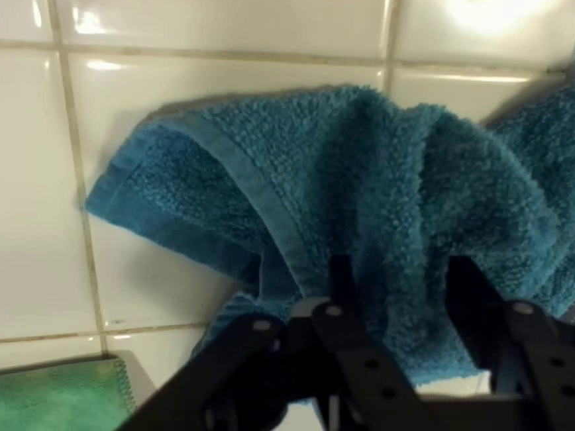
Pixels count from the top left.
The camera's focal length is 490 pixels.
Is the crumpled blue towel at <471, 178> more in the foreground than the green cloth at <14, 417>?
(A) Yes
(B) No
A
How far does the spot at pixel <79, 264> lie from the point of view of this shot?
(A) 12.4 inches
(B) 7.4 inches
B
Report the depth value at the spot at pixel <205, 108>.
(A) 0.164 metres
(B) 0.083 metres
A
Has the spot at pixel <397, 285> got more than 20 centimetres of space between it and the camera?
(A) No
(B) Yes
A
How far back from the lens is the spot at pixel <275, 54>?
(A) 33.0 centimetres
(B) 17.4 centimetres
B
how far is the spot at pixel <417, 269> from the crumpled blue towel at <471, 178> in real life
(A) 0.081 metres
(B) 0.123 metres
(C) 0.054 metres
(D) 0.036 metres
D
